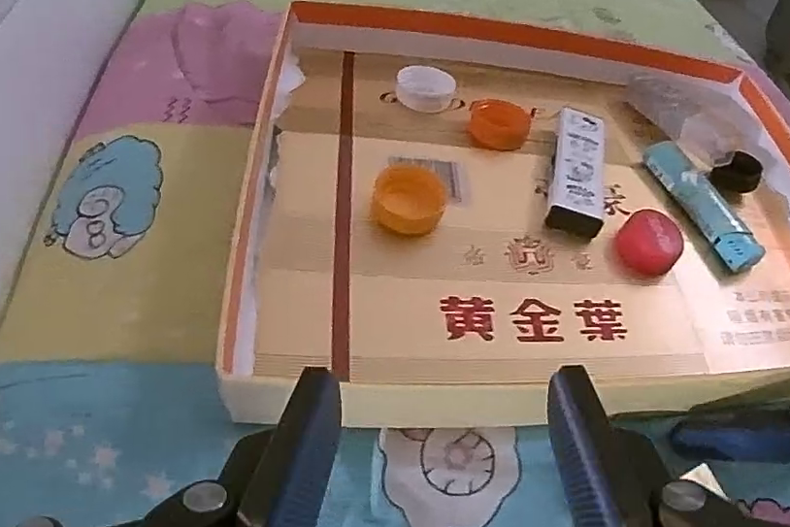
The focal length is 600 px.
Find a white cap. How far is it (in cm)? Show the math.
Pixel: (426, 86)
Opposite edges: (393, 89), (456, 89)
Size in pixels = 456 - 393 = 63 px
Real size: about 3.3 cm
Depth = focal length * real size / size in pixels = 600 * 3.3 / 63 = 31.4 cm
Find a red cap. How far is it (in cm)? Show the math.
Pixel: (646, 239)
Opposite edges: (622, 225), (674, 265)
Size in pixels = sqrt((674 - 622)^2 + (265 - 225)^2) = 66 px
Real size: about 2.9 cm
Depth = focal length * real size / size in pixels = 600 * 2.9 / 66 = 26.4 cm
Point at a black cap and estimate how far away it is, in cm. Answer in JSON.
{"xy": [739, 174], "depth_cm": 30.4}
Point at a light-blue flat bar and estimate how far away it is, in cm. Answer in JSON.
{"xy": [702, 205], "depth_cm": 28.1}
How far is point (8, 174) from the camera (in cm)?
19.4
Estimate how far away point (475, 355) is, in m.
0.213
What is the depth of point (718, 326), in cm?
24.5
